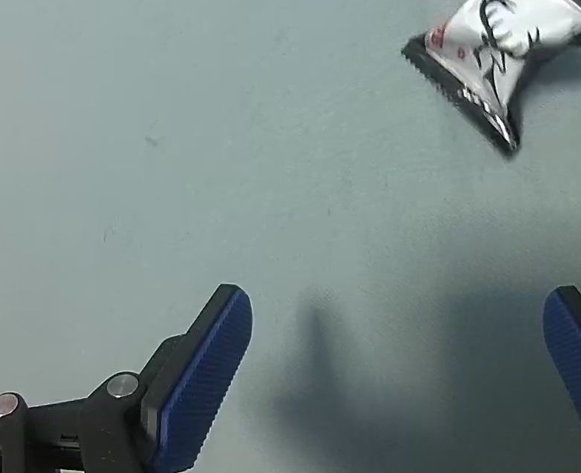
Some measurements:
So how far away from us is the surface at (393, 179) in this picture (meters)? 0.162 m
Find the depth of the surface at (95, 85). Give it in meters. 0.218 m
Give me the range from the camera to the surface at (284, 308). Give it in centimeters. 17.3 cm
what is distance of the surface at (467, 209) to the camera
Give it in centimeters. 15.2 cm
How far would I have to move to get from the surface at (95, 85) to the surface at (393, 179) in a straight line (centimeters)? 16.3 cm
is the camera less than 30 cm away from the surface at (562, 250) yep
